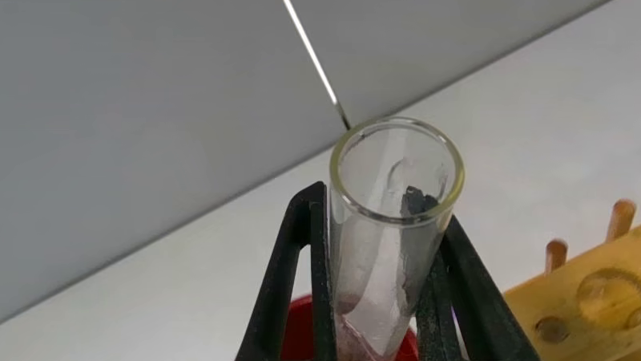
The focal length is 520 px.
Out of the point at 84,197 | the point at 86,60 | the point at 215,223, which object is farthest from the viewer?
the point at 215,223

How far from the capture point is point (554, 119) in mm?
321

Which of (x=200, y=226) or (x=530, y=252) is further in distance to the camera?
(x=200, y=226)

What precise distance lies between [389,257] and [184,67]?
23.0cm

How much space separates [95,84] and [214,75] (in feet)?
0.211

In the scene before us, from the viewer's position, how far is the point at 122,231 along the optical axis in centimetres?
37.0

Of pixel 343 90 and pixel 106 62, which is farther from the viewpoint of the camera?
pixel 343 90

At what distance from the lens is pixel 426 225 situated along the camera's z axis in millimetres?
90

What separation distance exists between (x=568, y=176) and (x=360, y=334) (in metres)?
0.225

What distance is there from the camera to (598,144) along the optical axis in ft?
0.989

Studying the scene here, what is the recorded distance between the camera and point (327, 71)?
1.072ft

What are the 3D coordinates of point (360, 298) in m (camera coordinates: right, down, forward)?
(0.009, 0.025, 0.109)

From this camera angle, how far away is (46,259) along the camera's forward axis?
1.197 ft

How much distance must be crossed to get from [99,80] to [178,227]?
13.8cm

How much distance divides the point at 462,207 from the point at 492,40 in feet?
0.396

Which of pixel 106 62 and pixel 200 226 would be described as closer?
pixel 106 62

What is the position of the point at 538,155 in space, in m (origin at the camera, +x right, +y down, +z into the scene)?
(0.131, -0.015, 0.311)

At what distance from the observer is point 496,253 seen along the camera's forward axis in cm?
28.5

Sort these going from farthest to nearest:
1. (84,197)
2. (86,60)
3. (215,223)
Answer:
(215,223), (84,197), (86,60)

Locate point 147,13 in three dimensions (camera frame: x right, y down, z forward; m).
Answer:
(-0.086, -0.083, 0.265)

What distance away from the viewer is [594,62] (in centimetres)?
33.5

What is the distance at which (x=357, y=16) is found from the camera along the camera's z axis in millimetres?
305

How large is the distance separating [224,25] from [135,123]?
0.081 meters
